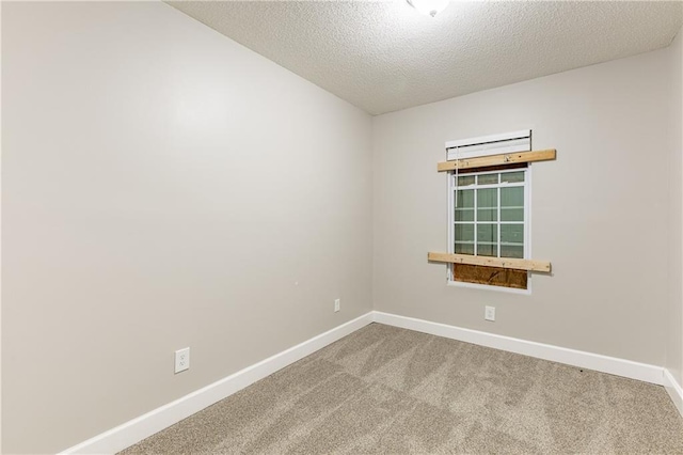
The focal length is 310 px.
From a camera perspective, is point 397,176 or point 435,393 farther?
point 397,176

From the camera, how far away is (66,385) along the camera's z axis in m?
1.44

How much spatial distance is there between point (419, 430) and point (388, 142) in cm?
276

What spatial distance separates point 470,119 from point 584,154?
98 cm

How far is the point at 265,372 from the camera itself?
2.34 meters

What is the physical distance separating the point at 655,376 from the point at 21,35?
4.15 metres

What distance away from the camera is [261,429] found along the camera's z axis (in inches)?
68.4

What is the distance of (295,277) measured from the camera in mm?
2635

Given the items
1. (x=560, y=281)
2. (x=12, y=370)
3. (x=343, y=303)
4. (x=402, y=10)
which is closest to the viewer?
(x=12, y=370)

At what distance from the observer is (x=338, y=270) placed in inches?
124

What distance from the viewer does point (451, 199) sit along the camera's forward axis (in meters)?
3.13

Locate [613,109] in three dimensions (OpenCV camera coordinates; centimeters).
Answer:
(208, -90, 237)

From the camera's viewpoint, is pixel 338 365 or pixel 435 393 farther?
pixel 338 365

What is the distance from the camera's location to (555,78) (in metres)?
2.58

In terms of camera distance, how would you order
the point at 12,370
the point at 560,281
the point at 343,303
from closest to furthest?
1. the point at 12,370
2. the point at 560,281
3. the point at 343,303

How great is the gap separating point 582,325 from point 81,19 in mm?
3773

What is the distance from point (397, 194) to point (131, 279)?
2.60m

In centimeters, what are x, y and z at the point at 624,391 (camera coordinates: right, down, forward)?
(194, 112, 212)

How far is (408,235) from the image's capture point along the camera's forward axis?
3.40m

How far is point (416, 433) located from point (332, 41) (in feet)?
8.13

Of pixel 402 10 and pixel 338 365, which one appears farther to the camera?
pixel 338 365

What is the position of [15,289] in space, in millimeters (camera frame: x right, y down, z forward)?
(-1363, 261, 1295)

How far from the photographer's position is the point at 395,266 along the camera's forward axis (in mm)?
3502
